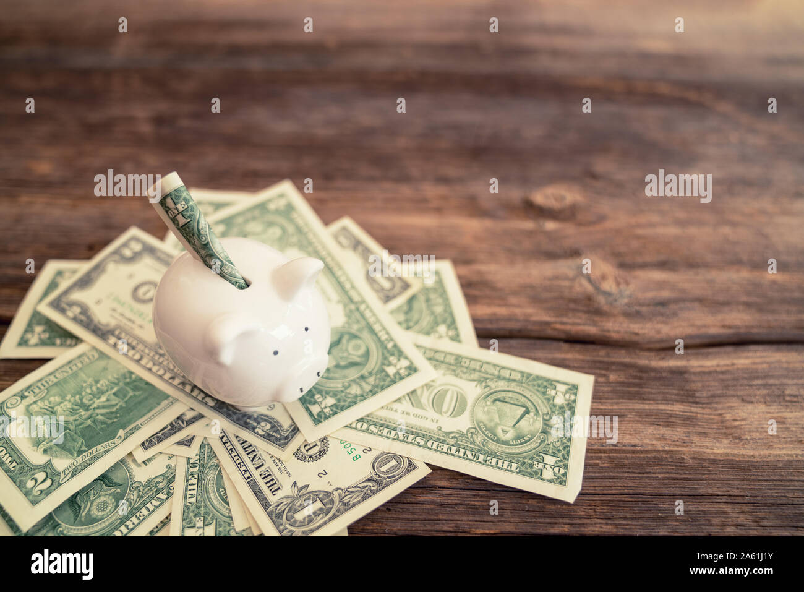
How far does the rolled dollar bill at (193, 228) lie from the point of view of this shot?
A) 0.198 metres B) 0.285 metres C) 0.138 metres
B)
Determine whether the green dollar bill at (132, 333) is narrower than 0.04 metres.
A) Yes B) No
B)
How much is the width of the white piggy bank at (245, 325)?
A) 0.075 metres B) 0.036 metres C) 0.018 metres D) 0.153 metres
A)
